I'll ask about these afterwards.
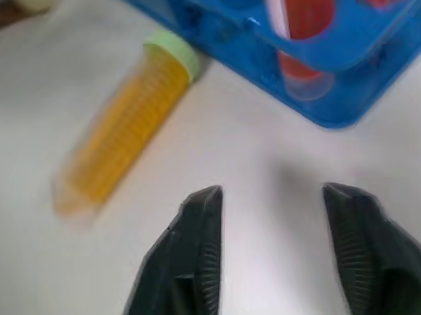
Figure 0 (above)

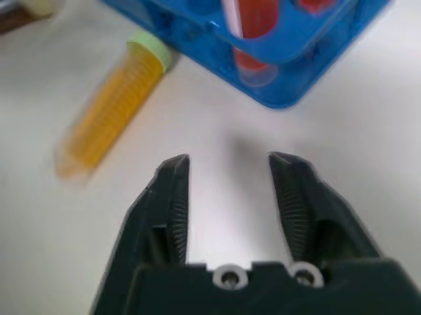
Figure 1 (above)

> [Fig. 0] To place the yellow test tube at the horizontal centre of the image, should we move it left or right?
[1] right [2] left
[1]
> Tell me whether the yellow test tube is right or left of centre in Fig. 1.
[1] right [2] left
[2]
